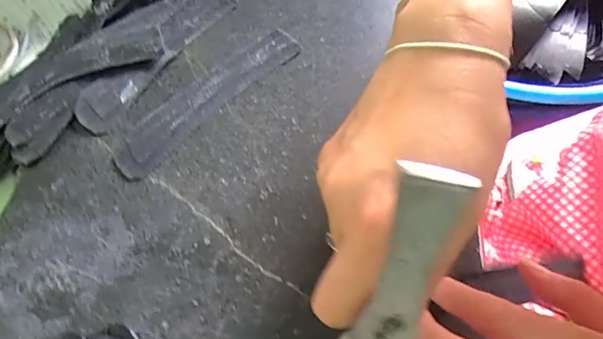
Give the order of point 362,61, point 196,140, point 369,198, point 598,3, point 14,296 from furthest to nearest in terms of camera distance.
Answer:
point 598,3 → point 362,61 → point 196,140 → point 14,296 → point 369,198

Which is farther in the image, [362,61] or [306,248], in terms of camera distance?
[362,61]

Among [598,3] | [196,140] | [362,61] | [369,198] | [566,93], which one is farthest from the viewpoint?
[598,3]

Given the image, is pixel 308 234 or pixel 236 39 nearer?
pixel 308 234

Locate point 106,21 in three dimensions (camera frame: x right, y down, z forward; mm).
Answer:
(-160, -121, 360)

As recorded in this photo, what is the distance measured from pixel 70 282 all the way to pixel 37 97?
0.150 meters

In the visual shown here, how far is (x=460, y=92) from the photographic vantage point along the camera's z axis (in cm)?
17.5

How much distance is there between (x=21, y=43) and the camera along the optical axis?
384 millimetres

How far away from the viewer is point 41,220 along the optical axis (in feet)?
0.902

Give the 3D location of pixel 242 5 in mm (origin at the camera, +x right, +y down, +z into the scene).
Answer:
(-51, -140, 377)

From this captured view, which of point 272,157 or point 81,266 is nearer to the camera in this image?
point 81,266

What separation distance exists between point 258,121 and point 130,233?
0.113 meters

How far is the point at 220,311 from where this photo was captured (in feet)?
0.799

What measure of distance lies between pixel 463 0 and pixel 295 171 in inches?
5.76

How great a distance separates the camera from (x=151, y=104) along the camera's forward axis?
322mm

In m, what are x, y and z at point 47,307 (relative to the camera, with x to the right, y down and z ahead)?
(-0.142, 0.078, 0.247)

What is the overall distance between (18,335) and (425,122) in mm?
238

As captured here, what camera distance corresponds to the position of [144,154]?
0.299m

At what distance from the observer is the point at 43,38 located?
0.388m

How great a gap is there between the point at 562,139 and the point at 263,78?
0.346 meters

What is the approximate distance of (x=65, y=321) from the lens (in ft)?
0.795

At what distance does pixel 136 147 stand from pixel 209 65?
0.087m

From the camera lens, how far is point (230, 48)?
35.2cm
